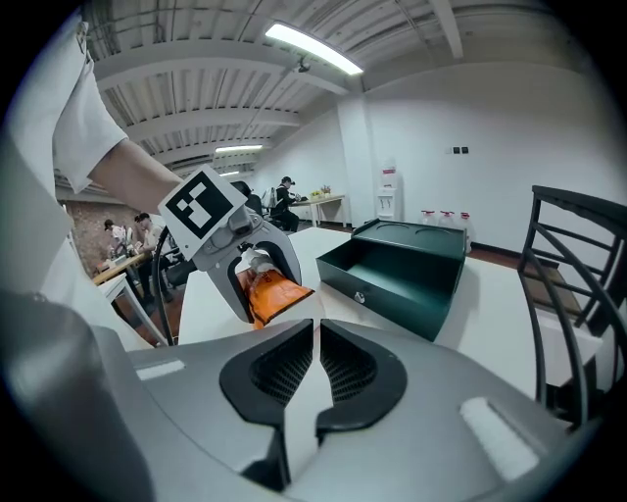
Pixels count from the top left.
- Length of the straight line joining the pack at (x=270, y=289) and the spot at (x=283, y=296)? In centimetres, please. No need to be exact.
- 2 centimetres
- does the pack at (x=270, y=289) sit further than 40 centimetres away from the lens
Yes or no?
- no
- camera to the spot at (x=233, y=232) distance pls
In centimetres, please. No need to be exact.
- 16 centimetres
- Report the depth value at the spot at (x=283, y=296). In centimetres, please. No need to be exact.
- 17 centimetres
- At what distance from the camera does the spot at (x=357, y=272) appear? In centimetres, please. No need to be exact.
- 35 centimetres
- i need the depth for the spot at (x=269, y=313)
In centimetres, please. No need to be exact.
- 15 centimetres
